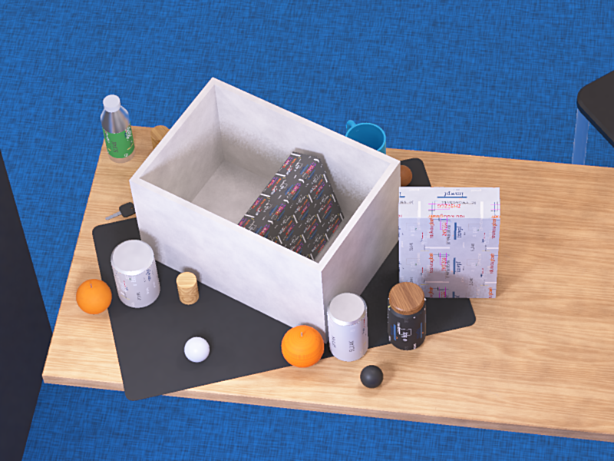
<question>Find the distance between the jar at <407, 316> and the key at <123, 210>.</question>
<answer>0.60m</answer>
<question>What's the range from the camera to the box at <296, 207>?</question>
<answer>3.35m</answer>
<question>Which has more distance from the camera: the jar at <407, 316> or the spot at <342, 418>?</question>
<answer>The spot at <342, 418></answer>
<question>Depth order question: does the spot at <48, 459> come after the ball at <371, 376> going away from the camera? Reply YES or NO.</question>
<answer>YES</answer>
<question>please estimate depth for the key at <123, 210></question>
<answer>3.53m</answer>
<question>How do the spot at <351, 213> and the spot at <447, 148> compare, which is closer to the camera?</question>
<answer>The spot at <351, 213></answer>
